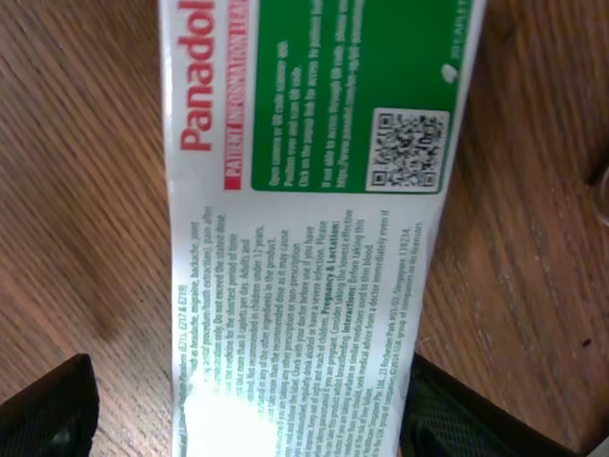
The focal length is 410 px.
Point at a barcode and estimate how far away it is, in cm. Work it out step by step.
Pixel: (409, 131)
Edges: (405, 191), (410, 109)
Apparent span = sqrt((410 - 405)^2 + (191 - 109)^2) = 82 px
Physical span: about 1.3 cm
Depth = focal length * physical span / apparent span = 410 * 1.3 / 82 = 6.5 cm
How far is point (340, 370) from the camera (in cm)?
7.9
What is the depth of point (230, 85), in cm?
6.0
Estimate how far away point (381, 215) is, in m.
0.069
